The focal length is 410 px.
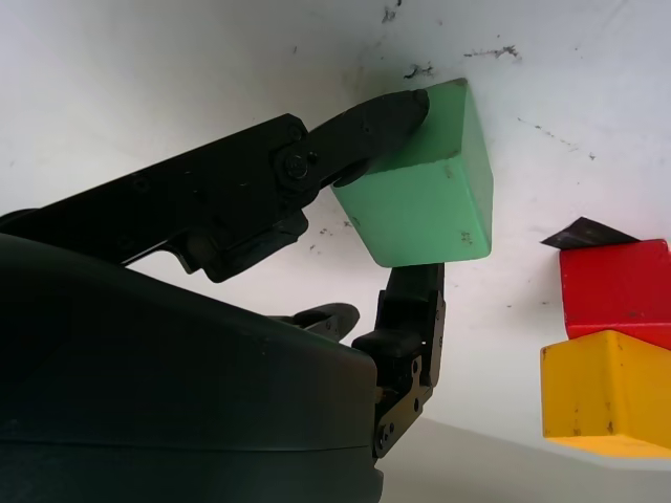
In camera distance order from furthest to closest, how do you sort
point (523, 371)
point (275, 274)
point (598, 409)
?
point (523, 371), point (275, 274), point (598, 409)

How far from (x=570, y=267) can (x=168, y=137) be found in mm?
224

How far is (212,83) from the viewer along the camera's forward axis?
17.8cm

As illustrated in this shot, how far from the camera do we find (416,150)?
0.409ft

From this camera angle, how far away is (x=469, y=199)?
0.129 m

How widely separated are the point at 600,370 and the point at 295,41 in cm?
19.7

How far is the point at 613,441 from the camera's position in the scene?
184 mm

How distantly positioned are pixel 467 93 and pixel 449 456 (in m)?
1.144

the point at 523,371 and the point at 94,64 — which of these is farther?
the point at 523,371

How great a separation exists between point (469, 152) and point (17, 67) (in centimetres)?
21.3

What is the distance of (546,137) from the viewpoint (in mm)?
165

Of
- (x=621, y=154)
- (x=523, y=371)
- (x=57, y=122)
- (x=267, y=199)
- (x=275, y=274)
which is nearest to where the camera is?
(x=267, y=199)

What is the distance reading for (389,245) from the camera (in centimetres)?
15.6

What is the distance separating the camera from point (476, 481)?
109.0 centimetres

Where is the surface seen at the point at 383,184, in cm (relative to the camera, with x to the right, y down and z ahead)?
(1.2, -2.2, 13.0)

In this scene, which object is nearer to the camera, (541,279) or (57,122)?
(57,122)

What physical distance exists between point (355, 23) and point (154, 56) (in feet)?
0.293

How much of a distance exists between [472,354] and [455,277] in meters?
0.161

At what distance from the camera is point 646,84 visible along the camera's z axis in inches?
5.45

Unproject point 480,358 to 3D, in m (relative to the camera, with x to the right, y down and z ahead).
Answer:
(0.138, 0.107, 0.415)

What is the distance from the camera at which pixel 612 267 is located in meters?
0.208

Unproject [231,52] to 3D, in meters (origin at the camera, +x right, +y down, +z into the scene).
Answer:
(-0.045, -0.079, 0.162)

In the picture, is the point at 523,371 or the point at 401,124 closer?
the point at 401,124
